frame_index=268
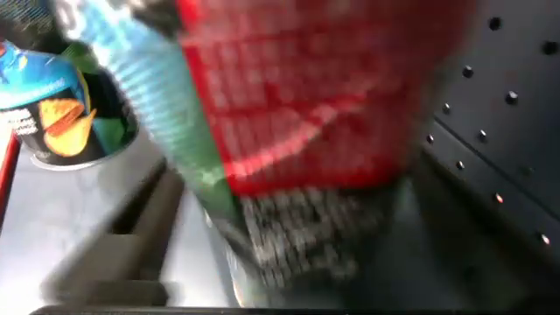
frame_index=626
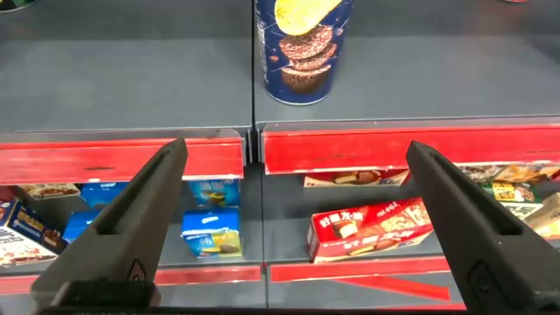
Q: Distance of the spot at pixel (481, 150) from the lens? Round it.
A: 26 cm
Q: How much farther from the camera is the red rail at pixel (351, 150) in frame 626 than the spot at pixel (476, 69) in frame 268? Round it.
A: 10 cm
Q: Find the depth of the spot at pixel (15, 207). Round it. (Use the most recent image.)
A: 47 cm
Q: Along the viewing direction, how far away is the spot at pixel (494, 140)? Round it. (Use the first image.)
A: 15 cm
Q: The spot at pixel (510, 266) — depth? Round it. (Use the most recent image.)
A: 7 cm
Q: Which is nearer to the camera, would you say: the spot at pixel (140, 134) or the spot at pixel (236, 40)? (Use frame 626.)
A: The spot at pixel (140, 134)
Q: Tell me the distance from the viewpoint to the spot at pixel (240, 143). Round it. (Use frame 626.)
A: 25 cm
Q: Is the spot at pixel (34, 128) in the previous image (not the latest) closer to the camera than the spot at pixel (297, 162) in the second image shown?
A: Yes
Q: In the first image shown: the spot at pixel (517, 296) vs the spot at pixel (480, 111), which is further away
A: The spot at pixel (480, 111)
